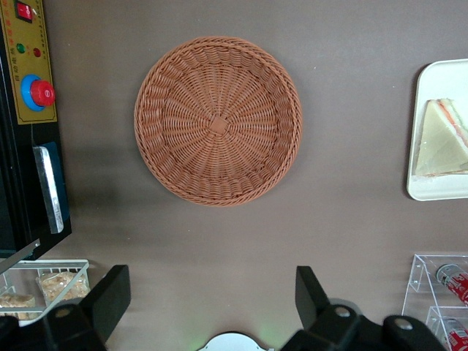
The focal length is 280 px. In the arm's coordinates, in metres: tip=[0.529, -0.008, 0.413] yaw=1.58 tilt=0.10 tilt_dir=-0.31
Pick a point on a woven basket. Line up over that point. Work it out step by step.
Woven basket: at (218, 115)
Spot straight below the gripper: (234, 153)
Gap right in the picture ≈ -0.029 m
Gap up in the picture ≈ 0.071 m
Picture right, in the arm's axes = (cos(yaw), sin(yaw)) = (cos(1.58), sin(1.58)) = (-0.009, 1.000)
Picture up, in the arm's axes = (-sin(yaw), cos(yaw)) = (-1.000, -0.009)
Move = gap right × picture right + gap up × picture up = -0.029 × (-0.009, 1.000) + 0.071 × (-1.000, -0.009) = (-0.071, -0.030) m
Goal = tip + move = (0.529, -0.008) + (-0.071, -0.030) = (0.458, -0.038) m
Distance to move = √((-0.071)² + (-0.030)²) = 0.077 m
Lined up already (within 0.02 m)? 0.077 ≥ 0.02, so no
